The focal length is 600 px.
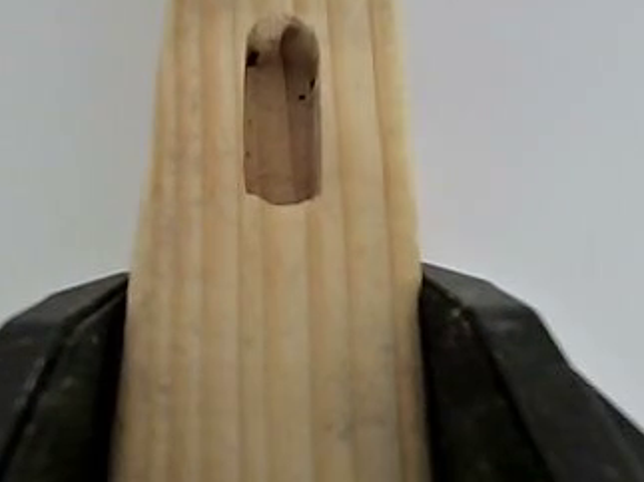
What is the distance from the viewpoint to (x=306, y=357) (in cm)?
7.8

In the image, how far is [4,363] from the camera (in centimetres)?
6.4

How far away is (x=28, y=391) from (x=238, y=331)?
26 mm

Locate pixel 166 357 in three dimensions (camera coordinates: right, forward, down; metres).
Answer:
(-0.020, 0.077, 0.015)

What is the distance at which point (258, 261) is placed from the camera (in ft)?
0.268

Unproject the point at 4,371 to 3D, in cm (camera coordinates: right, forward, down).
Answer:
(-3.3, 6.3, 1.4)

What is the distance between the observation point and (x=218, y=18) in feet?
0.308

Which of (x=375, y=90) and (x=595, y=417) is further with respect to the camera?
(x=375, y=90)

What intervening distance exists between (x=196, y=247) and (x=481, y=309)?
3.8 cm

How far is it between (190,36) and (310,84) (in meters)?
0.020

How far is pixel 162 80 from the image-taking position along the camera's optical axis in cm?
9.2

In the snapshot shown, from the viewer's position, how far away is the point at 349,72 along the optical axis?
0.092 metres

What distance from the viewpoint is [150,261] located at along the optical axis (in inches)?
3.20

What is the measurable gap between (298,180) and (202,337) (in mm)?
28

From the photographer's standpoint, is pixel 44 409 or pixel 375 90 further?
pixel 375 90

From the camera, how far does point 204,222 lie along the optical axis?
83mm

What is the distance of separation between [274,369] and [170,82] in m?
0.046

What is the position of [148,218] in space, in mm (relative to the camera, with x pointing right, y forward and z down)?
(-24, 83, -3)

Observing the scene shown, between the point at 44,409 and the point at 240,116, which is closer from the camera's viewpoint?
the point at 44,409

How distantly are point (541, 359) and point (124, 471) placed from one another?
50 mm

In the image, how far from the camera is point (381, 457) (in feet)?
0.248
